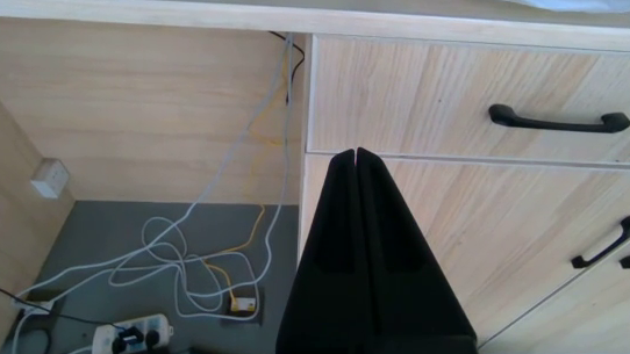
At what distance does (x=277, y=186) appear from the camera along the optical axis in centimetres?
115.3

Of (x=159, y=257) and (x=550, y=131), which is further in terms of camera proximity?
(x=159, y=257)

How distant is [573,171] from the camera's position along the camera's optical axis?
1.238 feet

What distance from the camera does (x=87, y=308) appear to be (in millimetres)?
1031

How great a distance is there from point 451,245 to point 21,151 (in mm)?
1024

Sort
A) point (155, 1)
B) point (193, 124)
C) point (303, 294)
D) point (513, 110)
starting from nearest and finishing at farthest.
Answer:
point (303, 294), point (155, 1), point (513, 110), point (193, 124)

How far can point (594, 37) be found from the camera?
0.277 meters

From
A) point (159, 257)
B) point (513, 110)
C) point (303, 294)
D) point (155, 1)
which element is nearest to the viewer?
point (303, 294)

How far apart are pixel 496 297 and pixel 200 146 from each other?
0.765 meters

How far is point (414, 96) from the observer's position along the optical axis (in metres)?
0.321

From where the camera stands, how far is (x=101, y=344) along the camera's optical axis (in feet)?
3.149

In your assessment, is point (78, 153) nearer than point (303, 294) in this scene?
No

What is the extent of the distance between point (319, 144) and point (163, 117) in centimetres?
70.3

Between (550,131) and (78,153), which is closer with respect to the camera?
(550,131)

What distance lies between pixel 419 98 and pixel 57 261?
1.133 meters

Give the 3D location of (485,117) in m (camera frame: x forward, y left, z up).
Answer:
(0.338, -0.152, 0.052)

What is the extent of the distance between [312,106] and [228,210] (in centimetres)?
92.4

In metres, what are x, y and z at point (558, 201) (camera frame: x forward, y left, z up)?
(0.417, -0.269, -0.027)

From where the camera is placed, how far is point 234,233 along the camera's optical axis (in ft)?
3.813

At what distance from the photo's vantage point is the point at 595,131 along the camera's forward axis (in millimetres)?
329

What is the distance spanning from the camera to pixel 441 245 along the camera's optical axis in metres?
0.498

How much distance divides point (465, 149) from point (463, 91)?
0.217 feet

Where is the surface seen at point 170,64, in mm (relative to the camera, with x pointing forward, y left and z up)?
(839, 301, 237)
